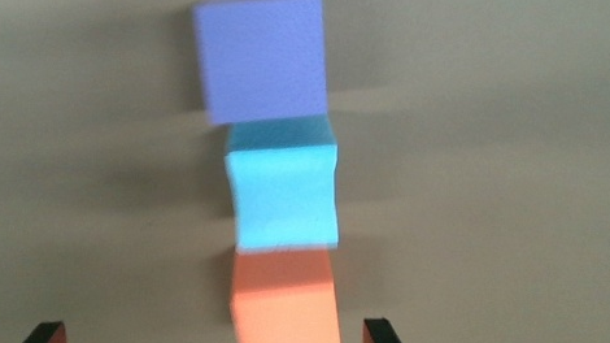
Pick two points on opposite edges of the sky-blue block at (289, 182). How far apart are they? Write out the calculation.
Physical size ≈ 5.6 cm
Edges: (231, 186), (333, 180)
Apparent size = √((333 - 231)² + (186 - 180)²) = 102 px
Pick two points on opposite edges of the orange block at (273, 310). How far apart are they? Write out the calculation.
Physical size ≈ 6.3 cm
Edges: (233, 314), (335, 306)
Apparent size = √((335 - 233)² + (314 - 306)²) = 102 px
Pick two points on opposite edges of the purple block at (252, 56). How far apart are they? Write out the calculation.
Physical size ≈ 6.0 cm
Edges: (200, 62), (323, 50)
Apparent size = √((323 - 200)² + (62 - 50)²) = 124 px
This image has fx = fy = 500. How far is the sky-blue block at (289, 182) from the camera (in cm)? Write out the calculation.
Depth = focal length · physical size / apparent size = 500 · 5.6 / 102 = 27.5 cm
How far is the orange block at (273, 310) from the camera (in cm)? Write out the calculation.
Depth = focal length · physical size / apparent size = 500 · 6.3 / 102 = 30.9 cm
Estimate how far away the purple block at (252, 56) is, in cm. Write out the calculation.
Depth = focal length · physical size / apparent size = 500 · 6.0 / 124 = 24.2 cm
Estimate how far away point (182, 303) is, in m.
0.382
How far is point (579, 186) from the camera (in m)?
0.334
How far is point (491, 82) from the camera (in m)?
0.309
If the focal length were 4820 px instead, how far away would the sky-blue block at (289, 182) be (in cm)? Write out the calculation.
Depth = focal length · physical size / apparent size = 4820 · 5.6 / 102 = 264.6 cm
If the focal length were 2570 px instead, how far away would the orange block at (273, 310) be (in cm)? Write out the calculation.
Depth = focal length · physical size / apparent size = 2570 · 6.3 / 102 = 158.7 cm
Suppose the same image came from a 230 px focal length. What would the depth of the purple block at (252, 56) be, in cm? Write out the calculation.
Depth = focal length · physical size / apparent size = 230 · 6.0 / 124 = 11.1 cm
